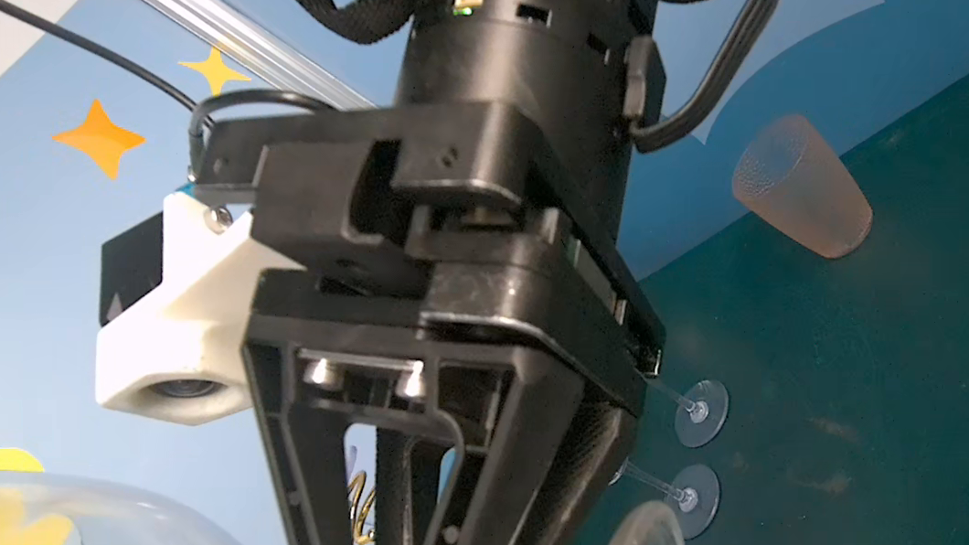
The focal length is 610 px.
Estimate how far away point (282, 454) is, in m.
0.122
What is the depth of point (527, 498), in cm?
11.4
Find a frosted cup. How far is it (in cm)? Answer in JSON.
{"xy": [794, 184], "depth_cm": 51.1}
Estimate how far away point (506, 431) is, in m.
0.107
